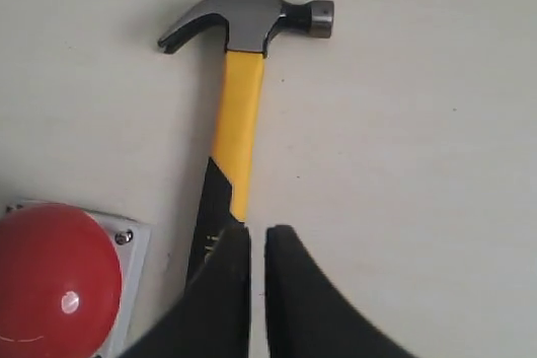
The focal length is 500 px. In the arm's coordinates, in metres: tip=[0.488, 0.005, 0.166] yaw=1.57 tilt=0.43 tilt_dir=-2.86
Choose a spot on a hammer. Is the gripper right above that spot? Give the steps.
Hammer: pixel (252, 16)
Spot straight below the gripper: (288, 198)
Error right in the picture ≈ -0.023 m
Error up in the picture ≈ 0.111 m
Picture right, in the arm's axes = (cos(yaw), sin(yaw)) = (cos(1.57), sin(1.57)) = (0.001, 1.000)
Picture up, in the arm's axes = (-sin(yaw), cos(yaw)) = (-1.000, 0.001)
Move = error right × picture right + error up × picture up = -0.023 × (0.001, 1.000) + 0.111 × (-1.000, 0.001) = (-0.111, -0.023) m
Goal = tip + move = (0.488, 0.005) + (-0.111, -0.023) = (0.377, -0.018) m
Distance to move = √((-0.111)² + (-0.023)²) = 0.113 m
Lined up (within 0.02 m)? 0.113 ≥ 0.02, so no
